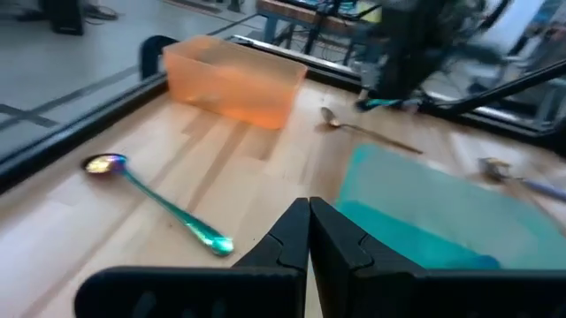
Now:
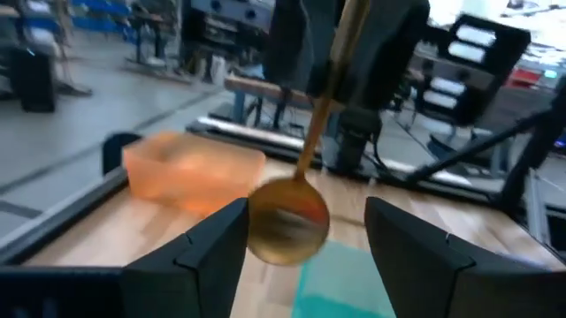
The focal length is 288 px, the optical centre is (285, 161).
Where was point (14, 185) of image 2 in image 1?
[54, 104]
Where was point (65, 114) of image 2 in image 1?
[93, 37]
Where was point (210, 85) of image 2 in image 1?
[238, 13]
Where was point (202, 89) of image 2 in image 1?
[229, 18]
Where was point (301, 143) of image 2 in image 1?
[337, 65]
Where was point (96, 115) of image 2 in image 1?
[124, 39]
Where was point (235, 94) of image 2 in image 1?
[267, 18]
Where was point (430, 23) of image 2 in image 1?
out of view
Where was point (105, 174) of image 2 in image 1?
[144, 79]
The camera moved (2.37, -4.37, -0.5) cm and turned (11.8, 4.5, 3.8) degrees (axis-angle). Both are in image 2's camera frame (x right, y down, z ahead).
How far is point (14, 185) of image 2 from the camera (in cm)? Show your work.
Match in image 1: (54, 104)
Lens distortion: small
With the camera's turn undone = (54, 104) rotated by (-11.8, -4.5, -3.8) degrees = (17, 179)
Shift in y = 179 - 185 = -6 px, too small to triangulate
Estimated depth ≈ 166.6 cm
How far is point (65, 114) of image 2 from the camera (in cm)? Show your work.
Match in image 1: (93, 37)
Lens distortion: small
With the camera's turn undone = (93, 37) rotated by (-11.8, -4.5, -3.8) degrees = (66, 111)
Shift in y = 111 - 114 = -3 px, too small to triangulate
Estimated depth ≈ 284.0 cm
